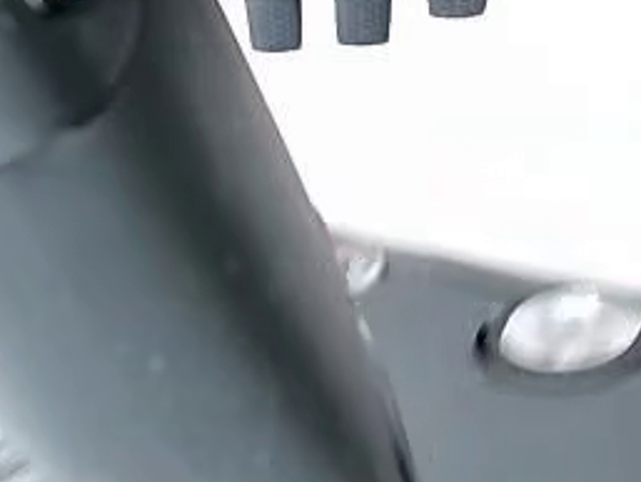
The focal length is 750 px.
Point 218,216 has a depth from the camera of seventy millimetres.
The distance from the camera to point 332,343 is eighty-eight millimetres.
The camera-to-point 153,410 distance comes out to seventy-five millimetres.
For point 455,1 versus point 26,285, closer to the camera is point 26,285.
